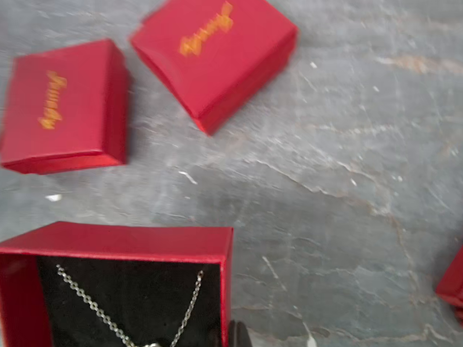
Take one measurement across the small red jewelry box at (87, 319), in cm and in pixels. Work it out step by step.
True span ~ 8.0 cm
Opposite edges: (0, 319), (229, 319)
Apparent span = 229 - 0 = 229 px
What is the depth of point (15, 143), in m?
0.177
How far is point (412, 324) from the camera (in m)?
0.143
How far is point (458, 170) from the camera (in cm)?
15.5
